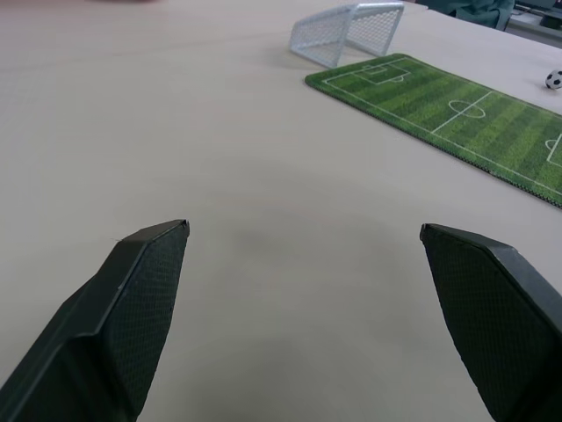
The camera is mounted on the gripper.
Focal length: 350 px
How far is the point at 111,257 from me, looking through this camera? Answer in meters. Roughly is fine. 0.07 meters
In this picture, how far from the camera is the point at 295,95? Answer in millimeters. 273 millimeters
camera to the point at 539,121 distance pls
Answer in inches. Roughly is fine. 12 inches
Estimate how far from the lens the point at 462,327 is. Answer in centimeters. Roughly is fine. 8 centimeters
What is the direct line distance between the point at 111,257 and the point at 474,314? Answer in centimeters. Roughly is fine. 8 centimeters
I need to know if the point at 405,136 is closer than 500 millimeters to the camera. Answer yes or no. yes
